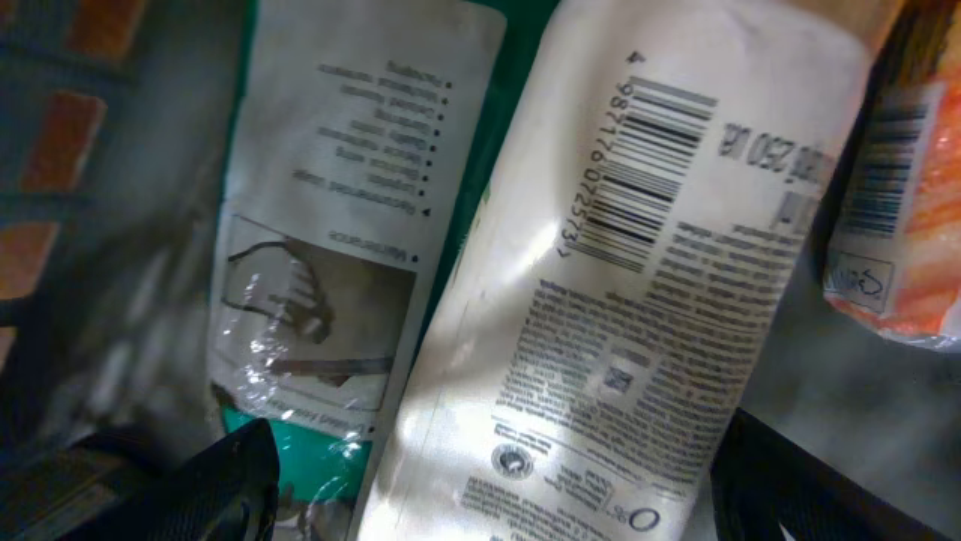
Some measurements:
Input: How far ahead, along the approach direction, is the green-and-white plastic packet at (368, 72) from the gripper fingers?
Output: around 5.8 cm
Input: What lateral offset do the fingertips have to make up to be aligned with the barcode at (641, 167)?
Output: right by 2.4 cm
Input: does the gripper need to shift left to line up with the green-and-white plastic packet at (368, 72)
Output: yes
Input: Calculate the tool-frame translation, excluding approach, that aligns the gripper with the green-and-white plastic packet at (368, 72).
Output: left by 2.7 cm and up by 6.4 cm
